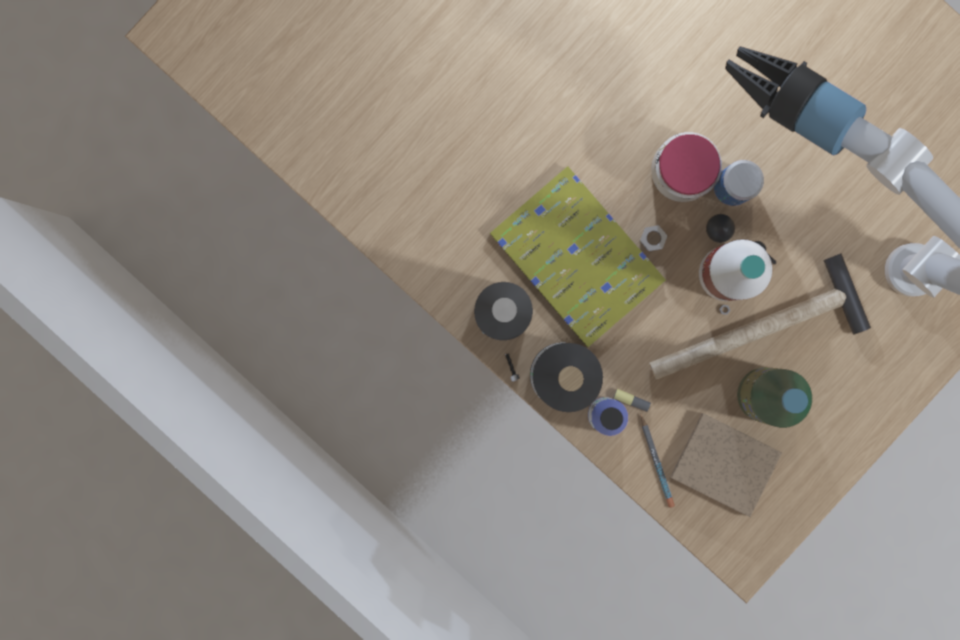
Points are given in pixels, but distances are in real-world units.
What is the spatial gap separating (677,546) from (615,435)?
76.4 centimetres

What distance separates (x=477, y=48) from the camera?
308.0cm

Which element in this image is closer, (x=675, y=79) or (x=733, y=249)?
(x=733, y=249)

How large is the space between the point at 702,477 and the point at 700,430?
0.210 ft

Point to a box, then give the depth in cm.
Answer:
(726, 464), 305.1 cm

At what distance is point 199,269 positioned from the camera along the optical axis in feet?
12.449

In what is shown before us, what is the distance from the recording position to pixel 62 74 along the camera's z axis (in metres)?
3.797

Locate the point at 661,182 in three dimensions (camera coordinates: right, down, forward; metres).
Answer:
(0.242, -0.183, 2.994)

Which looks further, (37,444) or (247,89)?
(37,444)

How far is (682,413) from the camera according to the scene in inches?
121.12

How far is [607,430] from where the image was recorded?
9.690 feet

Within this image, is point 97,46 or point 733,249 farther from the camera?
point 97,46

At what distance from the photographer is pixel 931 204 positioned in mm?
2671

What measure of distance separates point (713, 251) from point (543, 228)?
23.6 cm

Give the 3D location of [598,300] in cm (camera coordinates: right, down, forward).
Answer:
(16.2, -2.7, 306.0)

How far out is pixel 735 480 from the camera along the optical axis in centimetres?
305.1

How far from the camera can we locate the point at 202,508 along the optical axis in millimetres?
3791

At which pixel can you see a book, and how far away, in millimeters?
[577,256], 3061 millimeters

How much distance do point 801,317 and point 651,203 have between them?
0.257 meters
